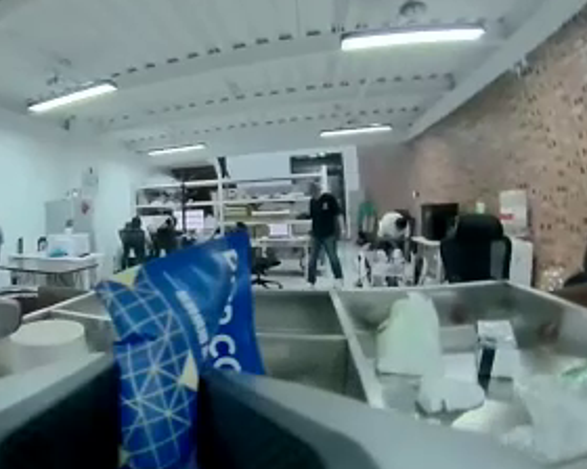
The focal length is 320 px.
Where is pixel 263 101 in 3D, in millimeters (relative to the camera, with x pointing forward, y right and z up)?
(4136, -330, 1801)

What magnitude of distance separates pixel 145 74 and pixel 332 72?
2202mm

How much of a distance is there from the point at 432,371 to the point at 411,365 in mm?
30

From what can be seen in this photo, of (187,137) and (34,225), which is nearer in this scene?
(34,225)

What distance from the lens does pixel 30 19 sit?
1.52 metres

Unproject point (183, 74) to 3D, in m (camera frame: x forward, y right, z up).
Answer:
(2.844, -1.026, 1.658)

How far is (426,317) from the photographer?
47.1cm

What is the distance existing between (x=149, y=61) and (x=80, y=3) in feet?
3.77

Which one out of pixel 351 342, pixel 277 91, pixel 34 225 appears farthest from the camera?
pixel 277 91

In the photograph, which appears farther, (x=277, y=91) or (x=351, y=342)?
(x=277, y=91)

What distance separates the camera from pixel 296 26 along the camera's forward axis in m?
2.59

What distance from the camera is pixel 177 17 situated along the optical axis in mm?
2116

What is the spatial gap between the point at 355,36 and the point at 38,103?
2.94 m

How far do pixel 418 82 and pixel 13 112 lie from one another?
17.281 feet

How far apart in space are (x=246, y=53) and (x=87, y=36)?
1542 mm

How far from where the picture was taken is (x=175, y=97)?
3775 millimetres

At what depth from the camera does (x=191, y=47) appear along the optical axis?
2631 mm

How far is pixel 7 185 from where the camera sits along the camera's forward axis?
2.63 m

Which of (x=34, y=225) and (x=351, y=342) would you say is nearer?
(x=351, y=342)

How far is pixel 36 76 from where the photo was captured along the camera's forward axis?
236.0cm

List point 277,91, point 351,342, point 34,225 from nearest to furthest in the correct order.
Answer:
1. point 351,342
2. point 34,225
3. point 277,91

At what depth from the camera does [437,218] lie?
3.98 metres

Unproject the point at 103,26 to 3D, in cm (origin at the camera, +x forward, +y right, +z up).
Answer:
(194.0, -143.8, 177.5)
